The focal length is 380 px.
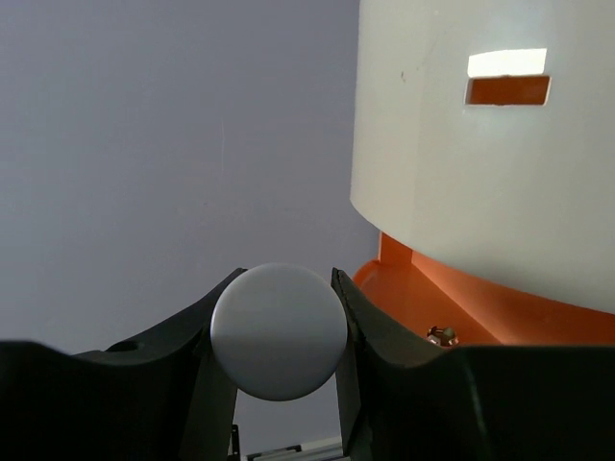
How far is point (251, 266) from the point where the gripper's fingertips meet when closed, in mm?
602

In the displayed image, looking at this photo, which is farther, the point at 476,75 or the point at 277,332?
the point at 476,75

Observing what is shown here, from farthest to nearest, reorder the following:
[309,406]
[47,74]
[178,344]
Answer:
[309,406]
[47,74]
[178,344]

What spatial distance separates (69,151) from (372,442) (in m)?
0.702

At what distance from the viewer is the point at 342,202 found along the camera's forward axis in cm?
74.4

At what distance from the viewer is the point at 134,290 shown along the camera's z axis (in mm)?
704

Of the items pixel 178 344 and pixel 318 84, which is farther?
pixel 318 84

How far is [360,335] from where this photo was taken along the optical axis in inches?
3.36

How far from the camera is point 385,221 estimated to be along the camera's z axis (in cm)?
15.8

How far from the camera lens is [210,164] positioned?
0.671m

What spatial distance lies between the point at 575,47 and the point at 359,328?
0.277 ft

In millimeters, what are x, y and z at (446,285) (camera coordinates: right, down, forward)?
(93, 33, 252)

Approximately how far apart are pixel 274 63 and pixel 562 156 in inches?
24.70

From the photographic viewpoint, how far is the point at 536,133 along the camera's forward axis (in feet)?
0.326

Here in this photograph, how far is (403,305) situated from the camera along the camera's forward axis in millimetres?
242

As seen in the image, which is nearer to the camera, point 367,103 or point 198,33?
point 367,103

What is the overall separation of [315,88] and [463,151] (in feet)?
1.985

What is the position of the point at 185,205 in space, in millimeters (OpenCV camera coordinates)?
(-221, -56, 681)

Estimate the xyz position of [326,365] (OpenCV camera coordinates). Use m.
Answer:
(0.004, 0.028, 0.082)

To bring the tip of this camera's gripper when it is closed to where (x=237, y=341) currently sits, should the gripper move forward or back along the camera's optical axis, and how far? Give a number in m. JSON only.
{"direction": "back", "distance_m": 0.067}

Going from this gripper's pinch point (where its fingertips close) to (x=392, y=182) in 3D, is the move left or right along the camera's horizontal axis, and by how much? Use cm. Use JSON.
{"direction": "right", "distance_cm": 4.0}

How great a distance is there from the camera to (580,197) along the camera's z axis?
97mm

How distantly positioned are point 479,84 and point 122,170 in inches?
25.68

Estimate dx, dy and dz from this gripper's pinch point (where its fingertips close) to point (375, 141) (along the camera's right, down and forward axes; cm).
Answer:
(3.5, -5.7, 1.2)

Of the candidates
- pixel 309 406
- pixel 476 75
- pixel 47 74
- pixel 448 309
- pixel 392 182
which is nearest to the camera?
pixel 476 75

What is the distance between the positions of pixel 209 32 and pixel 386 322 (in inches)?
25.74

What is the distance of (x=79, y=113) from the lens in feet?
1.982
